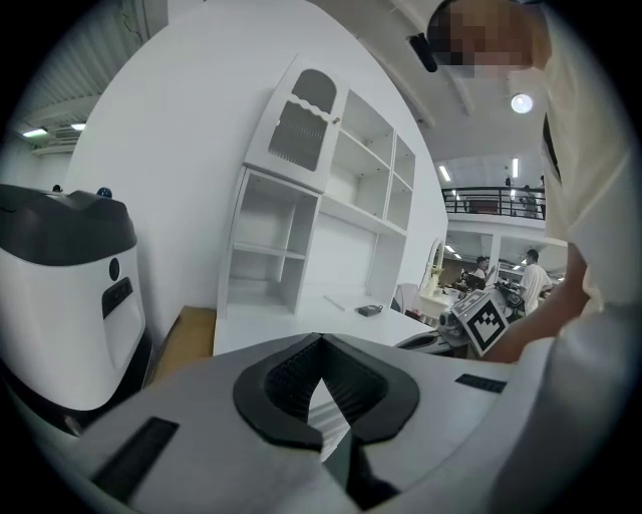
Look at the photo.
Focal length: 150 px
What distance is point [220, 343] from the camera at in cm? Roughly is fine. Answer: Estimated at 33 centimeters.
How far away does point [294, 149] sit from the point where this was shot in cm? Roughly is fine. Answer: Maybe 46 centimeters.
What depth would a depth sensor at the camera report for point [428, 313] in cm? Roughly is fine. Answer: 155 centimeters or so.
Tell me the distance between the camera and point [232, 172]. Measure in cm. Roughly is fine. Answer: About 57 centimeters from the camera.
